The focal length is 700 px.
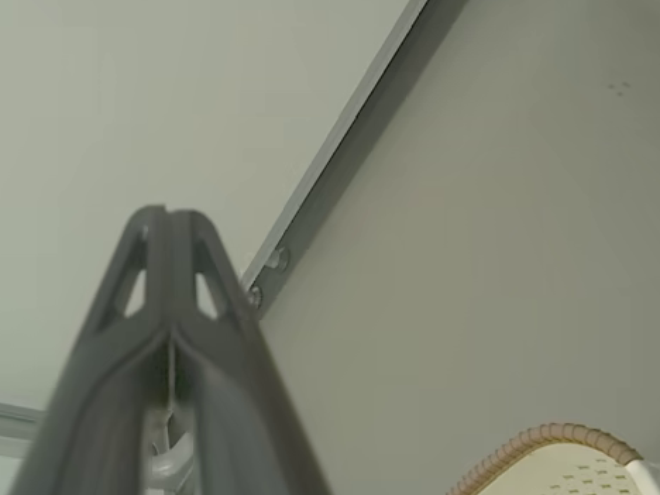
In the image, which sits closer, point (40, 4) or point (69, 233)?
point (40, 4)

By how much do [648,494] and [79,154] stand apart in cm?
63.7

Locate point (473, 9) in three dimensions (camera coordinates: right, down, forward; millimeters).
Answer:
(160, -273, 828)

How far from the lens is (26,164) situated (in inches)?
30.34

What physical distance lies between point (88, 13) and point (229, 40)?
16.3 cm

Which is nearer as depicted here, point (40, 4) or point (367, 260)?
point (40, 4)

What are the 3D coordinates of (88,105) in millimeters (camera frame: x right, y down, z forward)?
(-274, -162, 751)

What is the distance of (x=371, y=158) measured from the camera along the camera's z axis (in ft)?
3.055

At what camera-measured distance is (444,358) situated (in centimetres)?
76.2

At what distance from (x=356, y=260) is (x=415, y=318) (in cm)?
13.9

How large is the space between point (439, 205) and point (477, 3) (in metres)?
0.236

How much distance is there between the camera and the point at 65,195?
817 millimetres

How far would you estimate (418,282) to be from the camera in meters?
0.814

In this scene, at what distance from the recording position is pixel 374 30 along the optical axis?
81.2 cm

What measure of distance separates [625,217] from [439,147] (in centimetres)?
24.3

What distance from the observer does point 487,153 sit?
772mm

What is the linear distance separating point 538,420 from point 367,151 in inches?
16.12

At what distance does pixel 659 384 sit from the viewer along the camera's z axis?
0.586 m

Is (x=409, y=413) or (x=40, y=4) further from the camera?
(x=409, y=413)

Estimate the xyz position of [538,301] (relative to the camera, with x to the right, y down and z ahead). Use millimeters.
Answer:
(177, 45, 686)

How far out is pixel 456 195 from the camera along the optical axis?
79.3 cm
